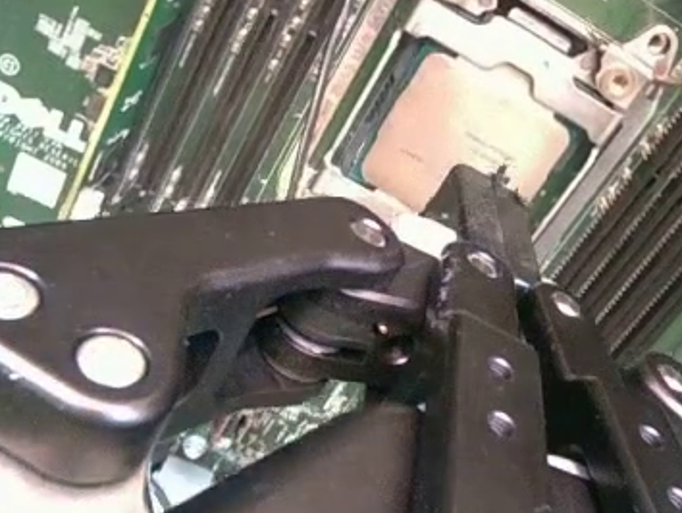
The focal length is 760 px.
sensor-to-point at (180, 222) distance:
4 in.
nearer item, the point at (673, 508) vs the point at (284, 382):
The point at (673, 508).
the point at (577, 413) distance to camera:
4 in.
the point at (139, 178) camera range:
8 in.
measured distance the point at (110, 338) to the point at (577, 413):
2 in.
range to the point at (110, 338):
3 in.
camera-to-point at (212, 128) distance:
8 in.
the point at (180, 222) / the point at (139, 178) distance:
5 in.
